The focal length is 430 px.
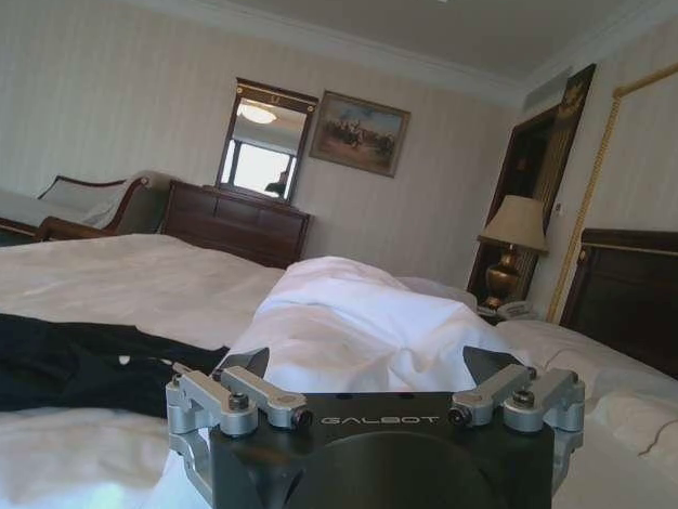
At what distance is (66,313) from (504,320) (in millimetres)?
2013

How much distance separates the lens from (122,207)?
10.342ft

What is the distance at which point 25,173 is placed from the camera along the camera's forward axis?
3.803m

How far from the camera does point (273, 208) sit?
339.7cm

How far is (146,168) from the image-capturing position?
12.530 feet

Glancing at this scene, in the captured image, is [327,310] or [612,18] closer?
[327,310]

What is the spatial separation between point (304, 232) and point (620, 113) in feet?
7.213

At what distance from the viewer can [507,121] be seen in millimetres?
3810

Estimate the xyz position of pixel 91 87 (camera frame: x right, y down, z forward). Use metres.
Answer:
(-2.166, -1.466, 3.747)

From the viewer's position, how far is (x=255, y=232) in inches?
134.13

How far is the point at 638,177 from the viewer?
196.5 centimetres

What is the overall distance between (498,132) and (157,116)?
9.965 ft

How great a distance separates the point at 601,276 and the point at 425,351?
1924 millimetres

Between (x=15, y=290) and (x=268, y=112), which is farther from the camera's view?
(x=268, y=112)

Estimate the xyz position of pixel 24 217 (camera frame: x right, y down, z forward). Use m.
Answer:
(-2.261, -0.269, 3.074)

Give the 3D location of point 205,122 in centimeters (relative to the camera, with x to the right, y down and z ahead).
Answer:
(-118.1, -116.3, 378.6)

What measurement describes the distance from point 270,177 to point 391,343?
11.474 ft

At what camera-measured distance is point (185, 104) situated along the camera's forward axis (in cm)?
377.2

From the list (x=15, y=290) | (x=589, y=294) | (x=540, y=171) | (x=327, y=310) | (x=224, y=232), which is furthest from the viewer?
(x=224, y=232)

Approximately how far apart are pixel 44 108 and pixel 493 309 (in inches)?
159.18

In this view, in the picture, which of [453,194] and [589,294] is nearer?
[589,294]

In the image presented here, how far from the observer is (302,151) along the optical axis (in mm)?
3772

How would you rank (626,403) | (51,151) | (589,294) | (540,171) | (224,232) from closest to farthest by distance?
(626,403) < (589,294) < (540,171) < (224,232) < (51,151)
